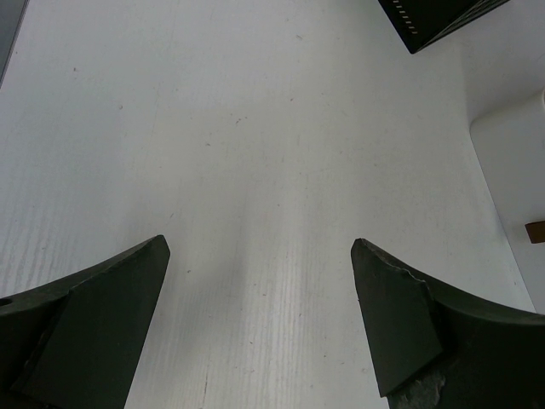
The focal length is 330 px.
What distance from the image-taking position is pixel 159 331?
0.710 feet

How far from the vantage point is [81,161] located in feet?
0.71

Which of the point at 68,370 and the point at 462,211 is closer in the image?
the point at 68,370

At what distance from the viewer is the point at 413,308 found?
0.09m

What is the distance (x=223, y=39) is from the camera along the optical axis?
0.28 metres

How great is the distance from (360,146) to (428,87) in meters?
0.13

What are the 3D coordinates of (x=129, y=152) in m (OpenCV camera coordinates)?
(-0.099, -0.040, 0.231)

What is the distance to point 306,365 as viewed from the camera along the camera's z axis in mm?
251

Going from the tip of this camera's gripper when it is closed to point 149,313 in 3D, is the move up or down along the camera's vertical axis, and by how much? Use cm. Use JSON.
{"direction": "down", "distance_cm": 2.5}

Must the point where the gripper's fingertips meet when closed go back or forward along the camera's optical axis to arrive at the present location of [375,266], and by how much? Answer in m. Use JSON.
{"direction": "back", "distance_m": 0.031}

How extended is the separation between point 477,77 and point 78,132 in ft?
1.44

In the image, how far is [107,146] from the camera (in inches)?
8.90

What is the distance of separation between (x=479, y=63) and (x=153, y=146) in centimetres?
41.1

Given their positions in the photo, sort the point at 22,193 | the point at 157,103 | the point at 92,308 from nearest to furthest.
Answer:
the point at 92,308 → the point at 22,193 → the point at 157,103

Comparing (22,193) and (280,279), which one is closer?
(22,193)

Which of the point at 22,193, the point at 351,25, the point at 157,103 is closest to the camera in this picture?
the point at 22,193

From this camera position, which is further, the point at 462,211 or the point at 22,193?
the point at 462,211

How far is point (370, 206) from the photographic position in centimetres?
30.3

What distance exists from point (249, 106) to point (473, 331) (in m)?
0.24

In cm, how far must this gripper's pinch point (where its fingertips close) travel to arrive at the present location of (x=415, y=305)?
7.7

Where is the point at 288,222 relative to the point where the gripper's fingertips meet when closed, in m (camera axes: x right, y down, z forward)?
(0.019, -0.006, 0.118)

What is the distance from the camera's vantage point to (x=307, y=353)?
0.829ft

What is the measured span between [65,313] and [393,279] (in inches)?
3.49

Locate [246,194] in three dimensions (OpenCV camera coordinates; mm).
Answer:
(-20, -12, 259)

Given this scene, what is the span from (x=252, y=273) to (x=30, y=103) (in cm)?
18.6

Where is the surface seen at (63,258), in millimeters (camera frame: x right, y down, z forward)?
(-129, 30, 203)

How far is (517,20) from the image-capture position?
18.38 inches
